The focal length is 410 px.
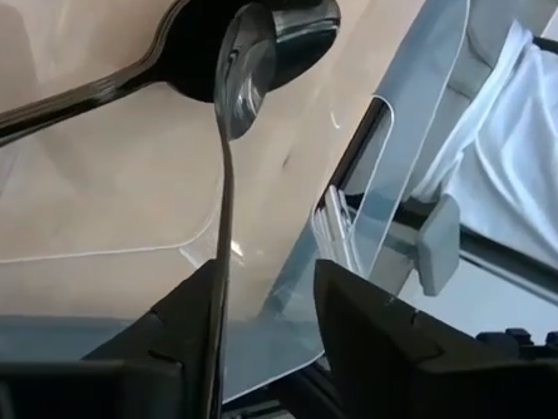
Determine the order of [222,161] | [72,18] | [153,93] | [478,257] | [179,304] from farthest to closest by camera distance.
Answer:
[478,257]
[222,161]
[153,93]
[72,18]
[179,304]

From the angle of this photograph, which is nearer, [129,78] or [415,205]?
[129,78]

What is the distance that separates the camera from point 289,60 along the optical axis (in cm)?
15.1

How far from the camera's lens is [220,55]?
12.8 cm

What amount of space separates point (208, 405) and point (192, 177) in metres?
0.129

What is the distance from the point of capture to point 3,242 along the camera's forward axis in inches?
5.43

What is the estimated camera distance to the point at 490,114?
0.700 m

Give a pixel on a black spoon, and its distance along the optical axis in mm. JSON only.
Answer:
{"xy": [245, 89], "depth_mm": 141}

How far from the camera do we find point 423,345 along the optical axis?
6.5cm

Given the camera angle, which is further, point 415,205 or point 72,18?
point 415,205

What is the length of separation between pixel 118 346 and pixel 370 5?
0.237m

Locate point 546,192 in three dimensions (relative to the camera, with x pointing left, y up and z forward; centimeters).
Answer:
(-41.4, 2.7, 67.5)

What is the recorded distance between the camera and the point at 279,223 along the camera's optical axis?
26.0 cm

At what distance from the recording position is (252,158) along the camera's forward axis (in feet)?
0.713

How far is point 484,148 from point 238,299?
0.598m

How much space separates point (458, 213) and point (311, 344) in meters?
0.544

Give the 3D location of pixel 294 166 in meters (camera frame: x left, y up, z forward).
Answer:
(-0.008, 0.026, 0.246)

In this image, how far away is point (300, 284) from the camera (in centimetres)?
27.8
